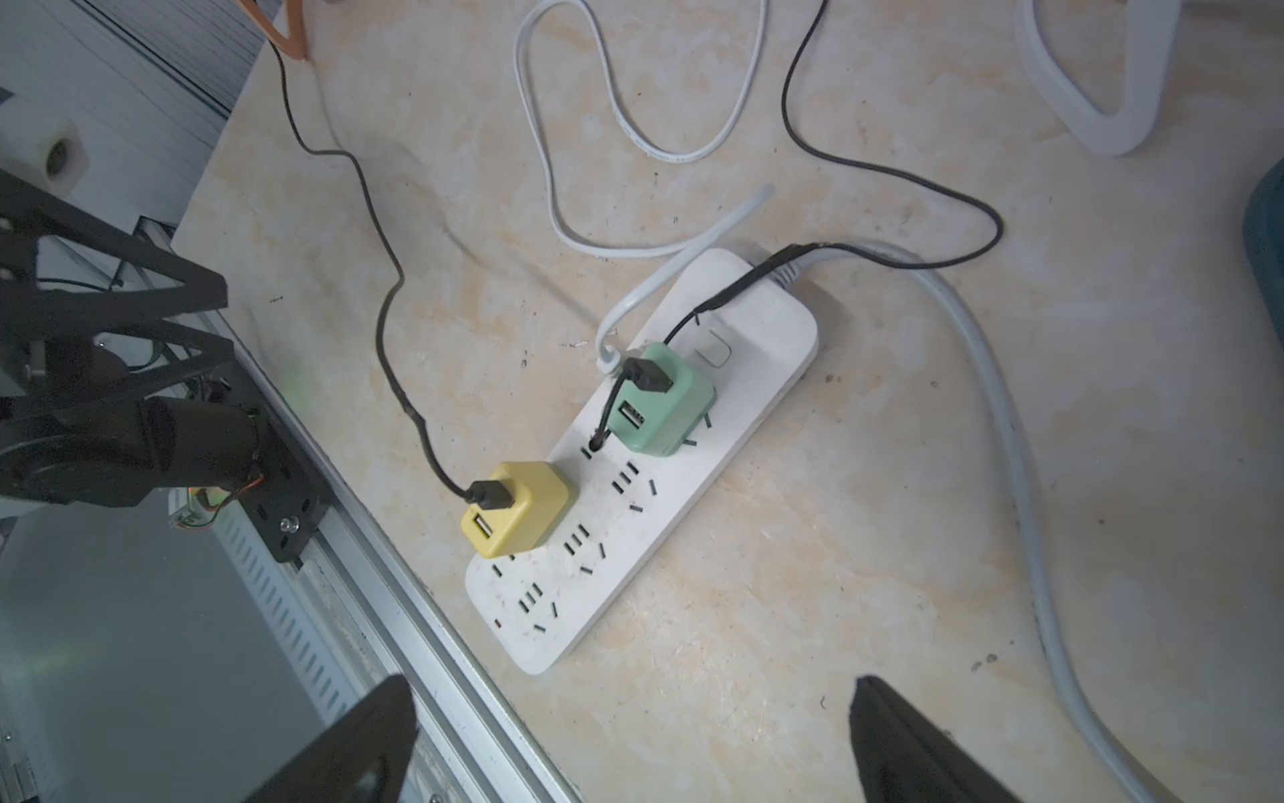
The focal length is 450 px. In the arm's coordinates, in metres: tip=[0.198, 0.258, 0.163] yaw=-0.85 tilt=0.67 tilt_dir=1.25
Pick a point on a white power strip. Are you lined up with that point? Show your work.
White power strip: pixel (669, 481)
Where the gripper would land if it went straight down: (743, 554)
Gap right in the picture ≈ -0.031 m
Gap up in the picture ≈ 0.035 m
Picture right, in the arm's axes = (cos(yaw), sin(yaw)) = (cos(-0.85), sin(-0.85)) = (0.660, -0.751)
Picture up, in the arm's axes = (-sin(yaw), cos(yaw)) = (0.751, 0.660)
Move = gap right × picture right + gap up × picture up = -0.031 × (0.660, -0.751) + 0.035 × (0.751, 0.660) = (0.006, 0.046) m
Target = tip + move = (0.198, 0.258) + (0.006, 0.046) = (0.204, 0.304) m
Distance to move = √(0.006² + 0.046²) = 0.046 m
Lined up (within 0.02 m)? 0.046 ≥ 0.02, so no
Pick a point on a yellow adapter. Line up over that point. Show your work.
Yellow adapter: pixel (519, 508)
Where the gripper would land if it went straight down: (743, 554)
Gap right in the picture ≈ -0.086 m
Gap up in the picture ≈ 0.023 m
Picture right, in the arm's axes = (cos(yaw), sin(yaw)) = (cos(-0.85), sin(-0.85)) = (0.660, -0.751)
Picture up, in the arm's axes = (-sin(yaw), cos(yaw)) = (0.751, 0.660)
Move = gap right × picture right + gap up × picture up = -0.086 × (0.660, -0.751) + 0.023 × (0.751, 0.660) = (-0.039, 0.080) m
Target = tip + move = (0.198, 0.258) + (-0.039, 0.080) = (0.159, 0.338) m
Distance to move = √((-0.039)² + 0.080²) = 0.089 m
Lined up already (within 0.02 m)? 0.089 ≥ 0.02, so no
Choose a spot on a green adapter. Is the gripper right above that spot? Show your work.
Green adapter: pixel (667, 405)
Where the gripper would land if it went straight down: (743, 554)
Gap right in the picture ≈ -0.019 m
Gap up in the picture ≈ 0.063 m
Picture right, in the arm's axes = (cos(yaw), sin(yaw)) = (cos(-0.85), sin(-0.85)) = (0.660, -0.751)
Picture up, in the arm's axes = (-sin(yaw), cos(yaw)) = (0.751, 0.660)
Move = gap right × picture right + gap up × picture up = -0.019 × (0.660, -0.751) + 0.063 × (0.751, 0.660) = (0.035, 0.056) m
Target = tip + move = (0.198, 0.258) + (0.035, 0.056) = (0.233, 0.314) m
Distance to move = √(0.035² + 0.056²) = 0.066 m
Lined up (within 0.02 m)? 0.066 ≥ 0.02, so no
